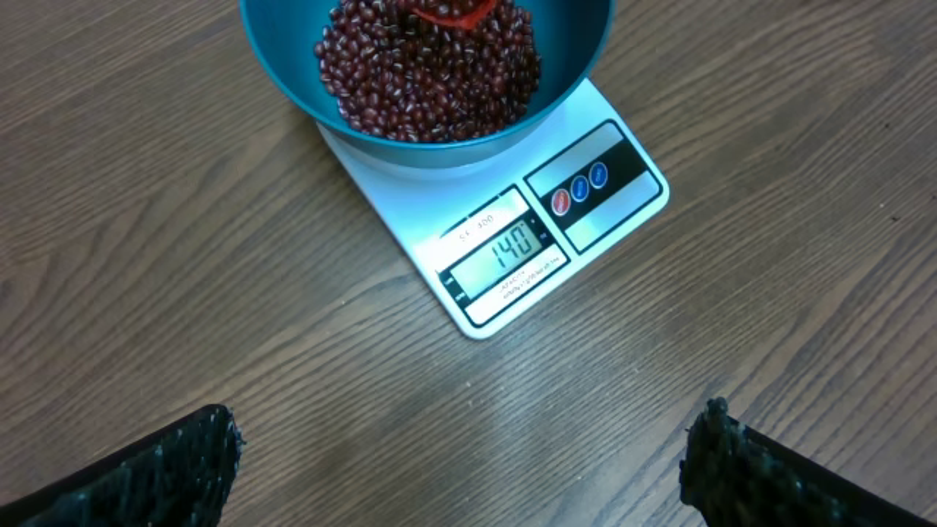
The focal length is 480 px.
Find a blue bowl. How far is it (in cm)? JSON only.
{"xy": [284, 22], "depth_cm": 23.4}
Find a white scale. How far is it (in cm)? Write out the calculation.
Position in the image: (502, 224)
Opposite edges: (397, 239), (601, 94)
Size in the image = √((601 − 397)² + (239 − 94)²) = 250 px
Real size ≈ 15.1 cm
Depth = focal length × real size / size in the image = 480 × 15.1 / 250 = 29.0 cm
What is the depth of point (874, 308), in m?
0.288
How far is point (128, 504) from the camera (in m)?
0.066
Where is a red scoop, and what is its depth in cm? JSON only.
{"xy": [473, 21], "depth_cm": 24.4}
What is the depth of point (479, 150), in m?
0.205
